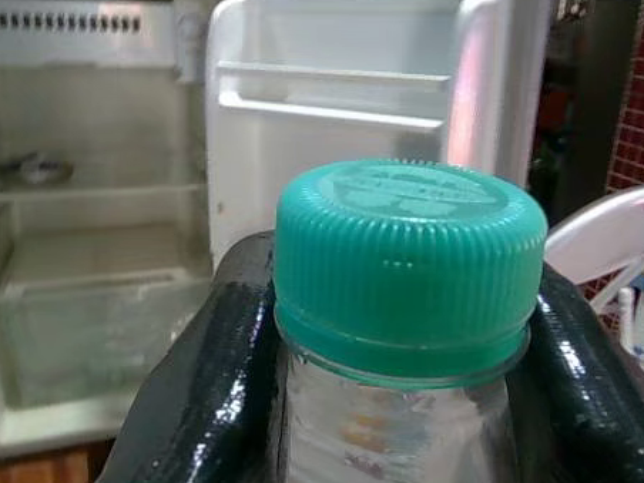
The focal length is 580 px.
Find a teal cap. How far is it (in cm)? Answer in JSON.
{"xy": [408, 262], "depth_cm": 5.9}
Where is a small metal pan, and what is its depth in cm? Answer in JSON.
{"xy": [33, 170], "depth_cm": 96.0}
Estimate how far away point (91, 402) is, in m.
1.029
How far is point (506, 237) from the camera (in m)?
0.062
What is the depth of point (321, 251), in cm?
6.2
